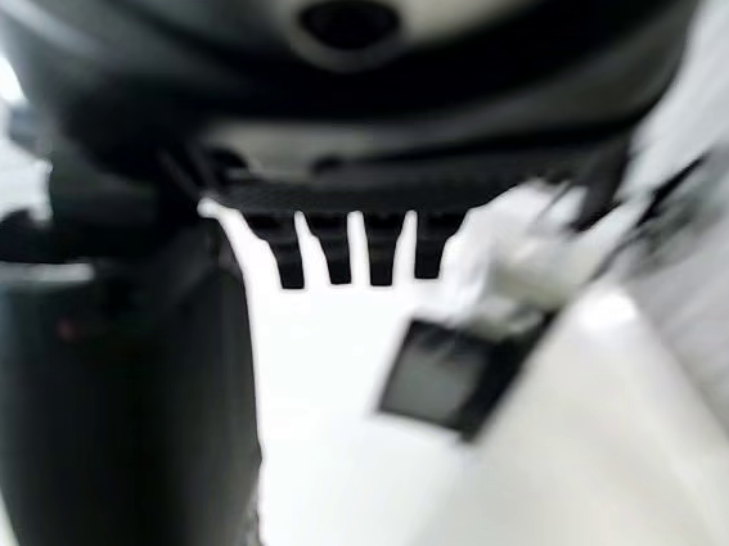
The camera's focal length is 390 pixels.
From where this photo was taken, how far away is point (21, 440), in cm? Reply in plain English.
Roughly 5.5 centimeters from the viewpoint.
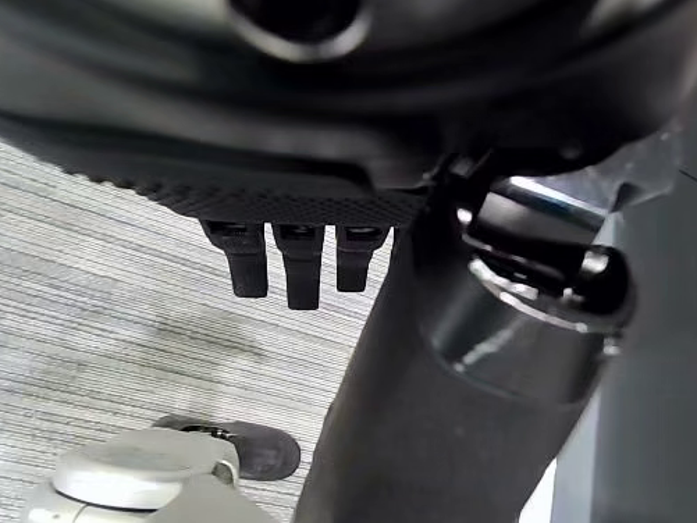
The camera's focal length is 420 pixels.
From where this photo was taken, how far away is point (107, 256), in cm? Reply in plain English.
Roughly 56.8 centimeters from the viewpoint.
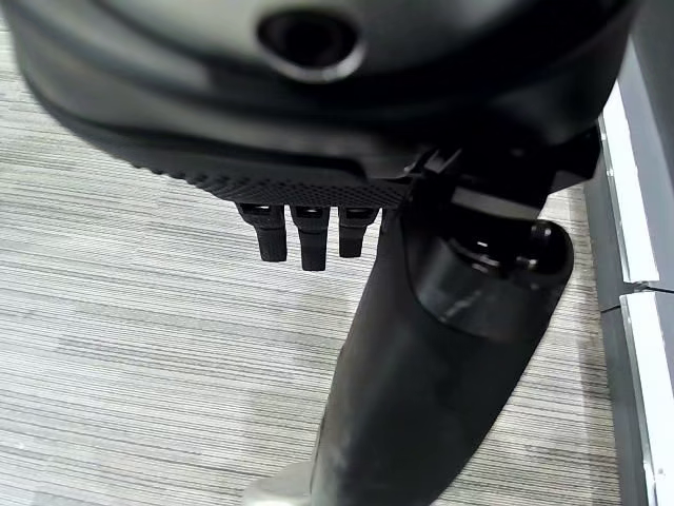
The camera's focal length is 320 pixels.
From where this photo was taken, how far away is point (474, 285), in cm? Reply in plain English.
Roughly 6.3 centimeters from the viewpoint.
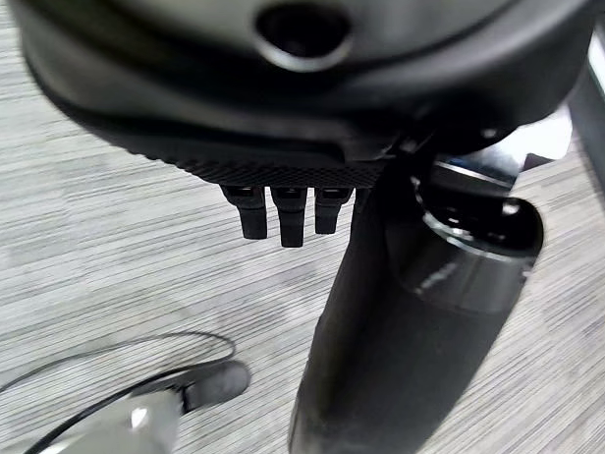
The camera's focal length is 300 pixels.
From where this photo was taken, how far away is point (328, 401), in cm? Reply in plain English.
Roughly 8.0 centimeters from the viewpoint.
